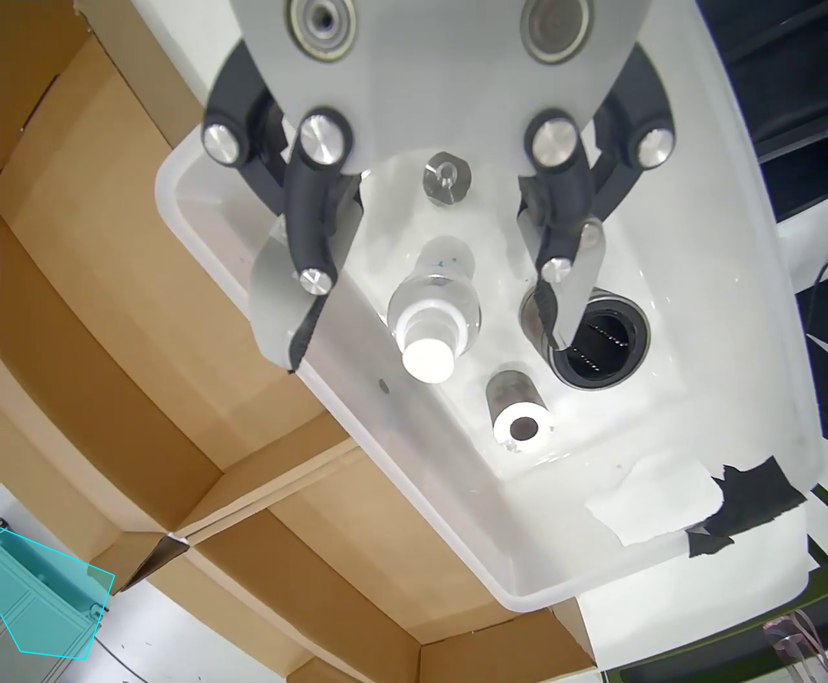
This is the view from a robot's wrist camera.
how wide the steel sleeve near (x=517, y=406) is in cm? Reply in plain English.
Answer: Maybe 3.4 centimetres.
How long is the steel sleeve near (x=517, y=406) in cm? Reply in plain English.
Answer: Looks like 5.9 centimetres.
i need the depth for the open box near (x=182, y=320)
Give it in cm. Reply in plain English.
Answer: 23.2 centimetres, roughly.
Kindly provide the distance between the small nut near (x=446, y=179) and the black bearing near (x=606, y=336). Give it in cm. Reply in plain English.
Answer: Around 13.6 centimetres.
